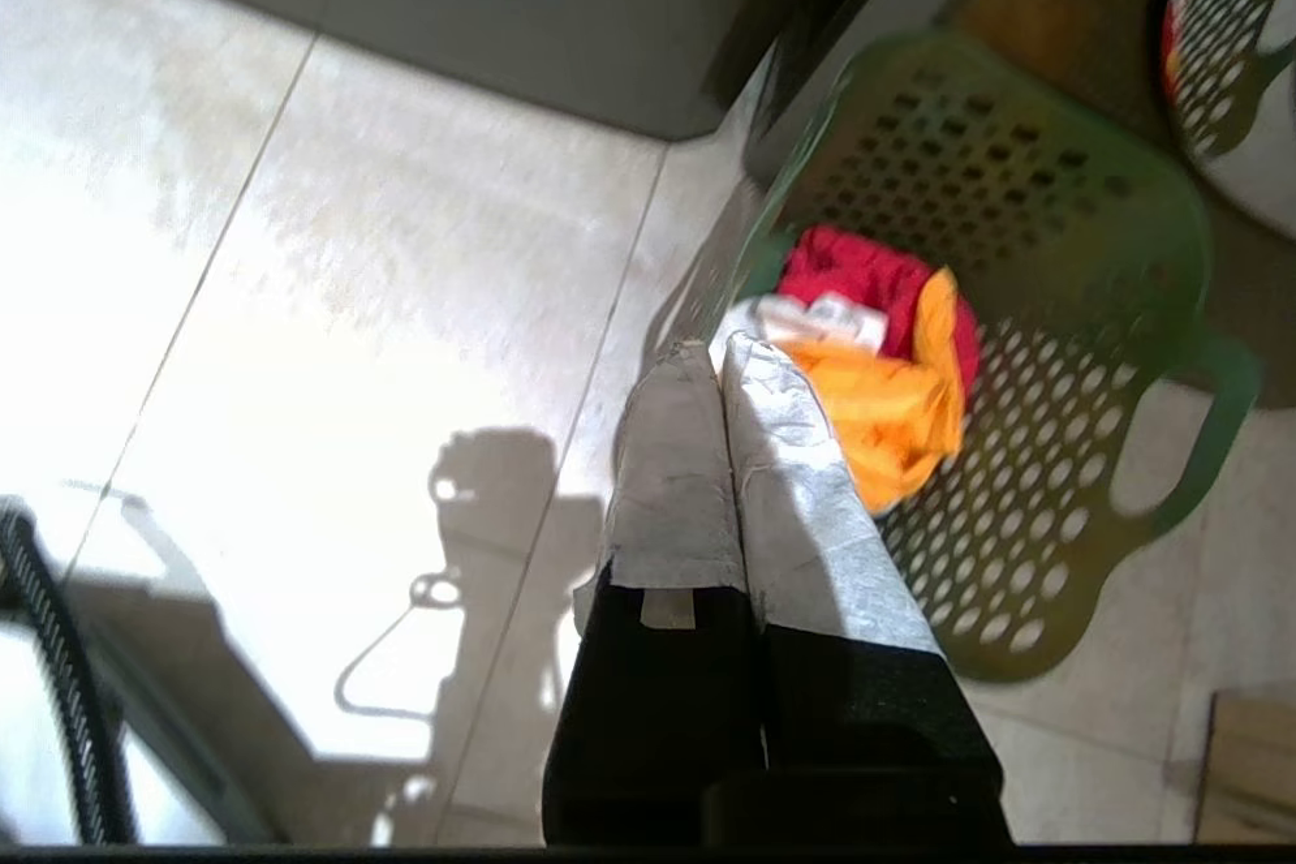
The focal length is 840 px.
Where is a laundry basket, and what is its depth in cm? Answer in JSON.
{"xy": [1064, 357], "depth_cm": 65.3}
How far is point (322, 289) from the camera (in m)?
0.752
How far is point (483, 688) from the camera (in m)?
0.717
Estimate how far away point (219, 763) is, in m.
0.663
